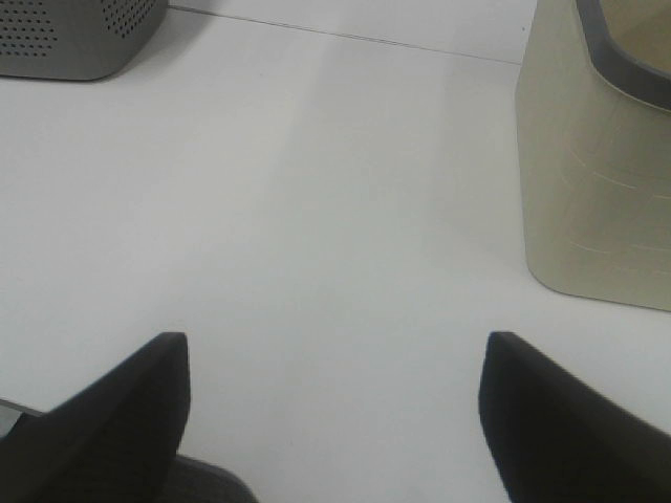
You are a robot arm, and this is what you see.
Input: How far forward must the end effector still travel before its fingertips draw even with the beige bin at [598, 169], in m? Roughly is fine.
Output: 0.16m.
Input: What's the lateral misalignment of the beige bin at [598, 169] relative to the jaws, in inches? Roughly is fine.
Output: It's 5in right.
